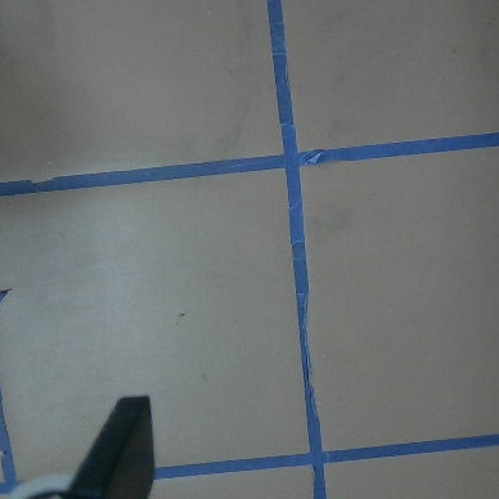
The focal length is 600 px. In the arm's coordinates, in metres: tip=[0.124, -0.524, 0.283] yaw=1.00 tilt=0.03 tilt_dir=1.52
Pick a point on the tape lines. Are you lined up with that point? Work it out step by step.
Tape lines: at (300, 269)
Going straight down, the gripper lands at: (297, 236)
Offset right in the picture ~ 0.002 m
Offset up in the picture ~ -0.026 m
Picture right, in the arm's axes = (cos(yaw), sin(yaw)) = (cos(1.00), sin(1.00)) = (0.540, 0.841)
Picture up, in the arm's axes = (-sin(yaw), cos(yaw)) = (-0.841, 0.540)
Move = offset right * picture right + offset up * picture up = 0.002 * (0.540, 0.841) + (-0.026) * (-0.841, 0.540) = (0.023, -0.012) m
Goal = tip + move = (0.124, -0.524) + (0.023, -0.012) = (0.147, -0.536) m
Length of the move = sqrt(0.023**2 + (-0.012)**2) = 0.026 m
Lined up (within 0.02 m)? 0.026 >= 0.02, so no
